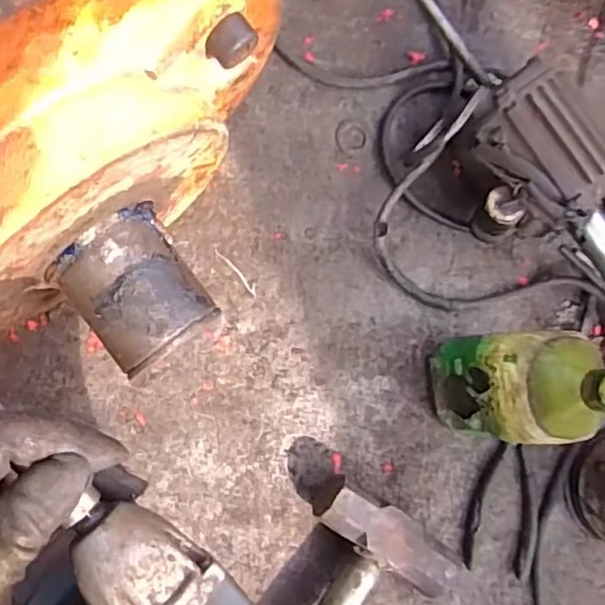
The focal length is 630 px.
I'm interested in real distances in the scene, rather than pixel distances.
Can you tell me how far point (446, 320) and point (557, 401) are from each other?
0.18 metres

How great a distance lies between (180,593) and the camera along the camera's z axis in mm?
250

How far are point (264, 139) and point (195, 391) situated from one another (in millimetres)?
264

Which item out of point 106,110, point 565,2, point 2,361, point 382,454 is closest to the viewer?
point 106,110

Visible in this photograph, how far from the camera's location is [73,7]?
249 mm

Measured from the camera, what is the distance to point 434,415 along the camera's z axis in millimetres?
649

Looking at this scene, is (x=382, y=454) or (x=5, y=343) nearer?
(x=5, y=343)

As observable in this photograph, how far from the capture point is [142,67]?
32.7cm

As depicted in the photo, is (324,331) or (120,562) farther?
(324,331)

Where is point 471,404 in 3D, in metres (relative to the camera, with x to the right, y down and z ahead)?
(0.150, 0.094, 0.591)

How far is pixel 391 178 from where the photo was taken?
26.57 inches

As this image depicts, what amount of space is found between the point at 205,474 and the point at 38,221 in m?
0.35

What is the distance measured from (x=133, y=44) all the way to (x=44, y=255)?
4.82 inches

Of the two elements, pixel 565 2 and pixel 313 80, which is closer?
pixel 313 80

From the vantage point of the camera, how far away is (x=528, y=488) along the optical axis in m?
0.66

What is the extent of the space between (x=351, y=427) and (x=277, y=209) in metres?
0.23

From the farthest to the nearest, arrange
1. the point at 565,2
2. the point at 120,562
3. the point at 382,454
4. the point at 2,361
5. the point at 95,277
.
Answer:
the point at 565,2 > the point at 382,454 > the point at 2,361 > the point at 95,277 > the point at 120,562

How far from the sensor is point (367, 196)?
0.67 meters

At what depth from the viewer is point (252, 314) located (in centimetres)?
61.7

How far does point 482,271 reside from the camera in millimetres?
698

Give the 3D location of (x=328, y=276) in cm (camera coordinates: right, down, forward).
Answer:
(2.4, -2.4, 64.8)

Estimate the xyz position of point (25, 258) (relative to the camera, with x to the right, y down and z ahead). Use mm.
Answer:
(-151, -24, 326)

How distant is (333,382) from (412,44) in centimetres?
36.9
